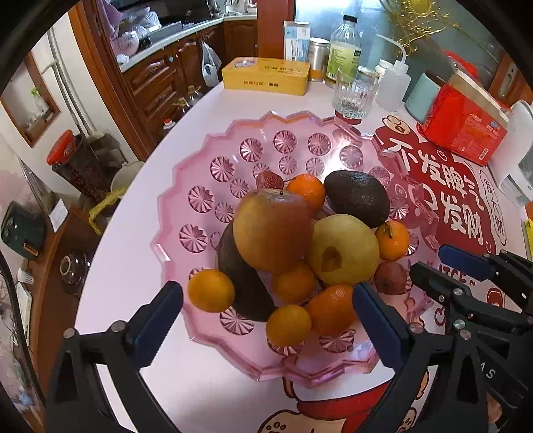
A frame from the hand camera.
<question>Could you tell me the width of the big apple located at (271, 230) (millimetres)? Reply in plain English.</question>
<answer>Best guess: 62 mm.</answer>
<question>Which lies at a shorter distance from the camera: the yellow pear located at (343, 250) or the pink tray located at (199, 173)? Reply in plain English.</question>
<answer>I'd say the yellow pear.</answer>
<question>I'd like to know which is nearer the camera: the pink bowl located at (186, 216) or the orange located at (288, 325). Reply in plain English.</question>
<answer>The orange.</answer>
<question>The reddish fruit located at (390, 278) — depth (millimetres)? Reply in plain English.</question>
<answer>Approximately 151 mm.</answer>
